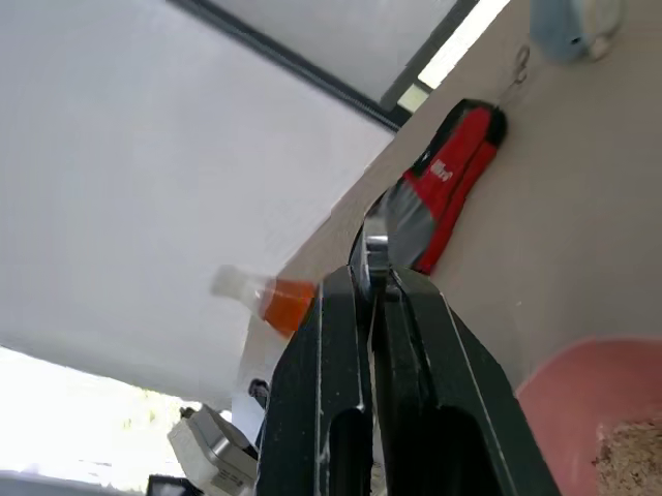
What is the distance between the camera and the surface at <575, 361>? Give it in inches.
~8.6 in
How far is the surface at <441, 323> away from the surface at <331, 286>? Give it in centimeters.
~2.3 cm
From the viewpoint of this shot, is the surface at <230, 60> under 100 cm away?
yes
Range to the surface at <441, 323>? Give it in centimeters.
~6.9 cm
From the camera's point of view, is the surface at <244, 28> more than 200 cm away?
no
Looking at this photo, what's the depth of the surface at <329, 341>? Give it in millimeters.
~66 mm
